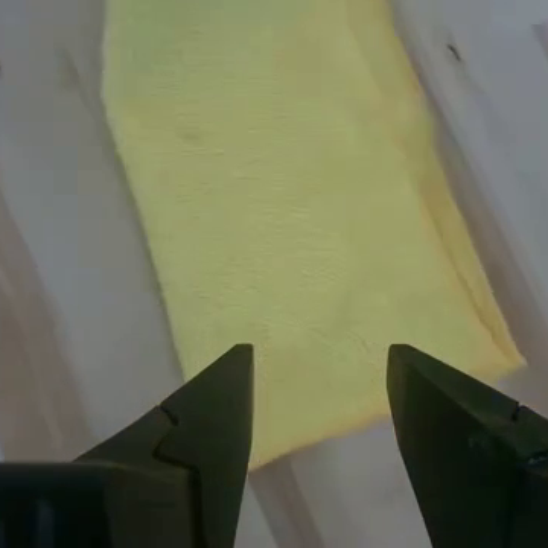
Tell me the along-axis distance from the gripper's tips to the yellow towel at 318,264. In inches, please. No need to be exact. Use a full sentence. In the pointing direction, the distance still to close between the jaws and the yellow towel at 318,264 is 5 in.
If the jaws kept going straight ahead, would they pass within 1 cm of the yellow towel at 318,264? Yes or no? No
